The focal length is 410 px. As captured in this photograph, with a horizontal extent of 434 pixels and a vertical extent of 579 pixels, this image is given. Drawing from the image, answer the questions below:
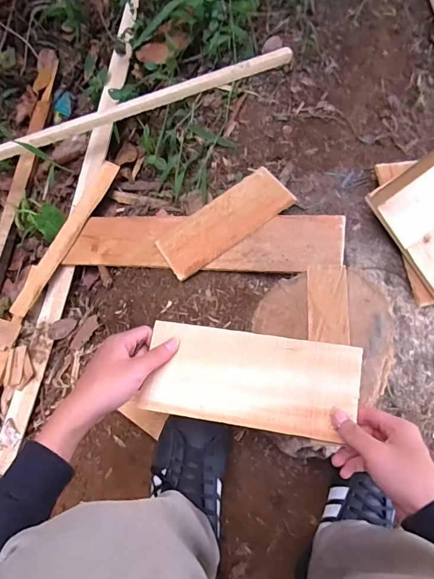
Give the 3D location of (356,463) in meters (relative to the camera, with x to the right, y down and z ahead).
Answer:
(0.150, 0.187, 0.444)

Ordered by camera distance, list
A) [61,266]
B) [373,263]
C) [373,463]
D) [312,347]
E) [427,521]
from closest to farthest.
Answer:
[427,521]
[373,463]
[312,347]
[373,263]
[61,266]

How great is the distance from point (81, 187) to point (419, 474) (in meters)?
0.813

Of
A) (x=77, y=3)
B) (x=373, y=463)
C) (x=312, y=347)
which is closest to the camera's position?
(x=373, y=463)

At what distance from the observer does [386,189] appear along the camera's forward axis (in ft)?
2.075

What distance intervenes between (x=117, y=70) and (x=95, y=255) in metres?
0.476

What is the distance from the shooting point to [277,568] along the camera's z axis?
59.8 cm

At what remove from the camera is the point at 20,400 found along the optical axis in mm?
774

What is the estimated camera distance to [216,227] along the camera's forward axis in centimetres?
72.6

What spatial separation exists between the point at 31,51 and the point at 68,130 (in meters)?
0.484

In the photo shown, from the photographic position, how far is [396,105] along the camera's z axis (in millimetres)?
754

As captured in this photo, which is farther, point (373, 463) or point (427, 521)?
point (373, 463)

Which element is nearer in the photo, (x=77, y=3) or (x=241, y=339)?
(x=241, y=339)

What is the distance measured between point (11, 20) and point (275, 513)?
1.396 meters

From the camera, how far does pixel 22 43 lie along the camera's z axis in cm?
116.4

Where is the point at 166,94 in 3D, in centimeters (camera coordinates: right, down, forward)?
(-9.9, -38.7, 81.9)

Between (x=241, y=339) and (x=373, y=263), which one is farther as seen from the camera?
(x=373, y=263)

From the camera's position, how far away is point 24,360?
79.0 centimetres

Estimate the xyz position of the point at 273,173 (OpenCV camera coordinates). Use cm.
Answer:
(10.1, -20.9, 74.4)

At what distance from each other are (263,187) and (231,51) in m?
0.311

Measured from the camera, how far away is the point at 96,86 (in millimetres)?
980

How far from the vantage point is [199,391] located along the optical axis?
47.4 centimetres

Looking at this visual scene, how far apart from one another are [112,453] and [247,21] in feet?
2.718
